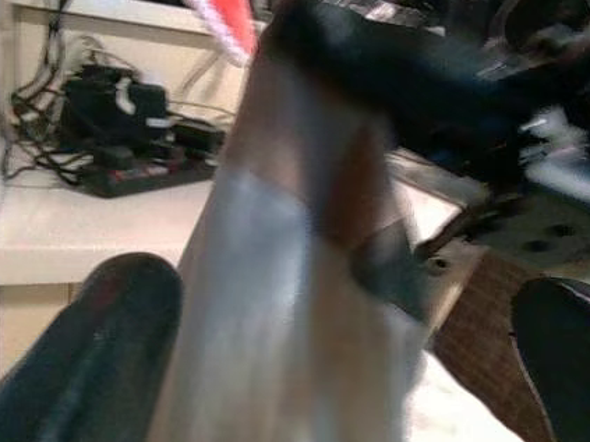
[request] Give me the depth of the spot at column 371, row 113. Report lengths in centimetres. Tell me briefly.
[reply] I'd say 14.0 cm.
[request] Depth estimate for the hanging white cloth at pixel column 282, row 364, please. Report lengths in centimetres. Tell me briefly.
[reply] Depth: 14.5 cm.
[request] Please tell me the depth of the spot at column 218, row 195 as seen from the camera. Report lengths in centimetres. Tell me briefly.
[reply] I'd say 14.5 cm.
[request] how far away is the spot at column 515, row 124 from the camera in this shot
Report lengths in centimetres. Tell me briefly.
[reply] Around 13.3 cm.
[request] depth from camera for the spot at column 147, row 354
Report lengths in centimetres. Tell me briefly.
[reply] About 8.2 cm.
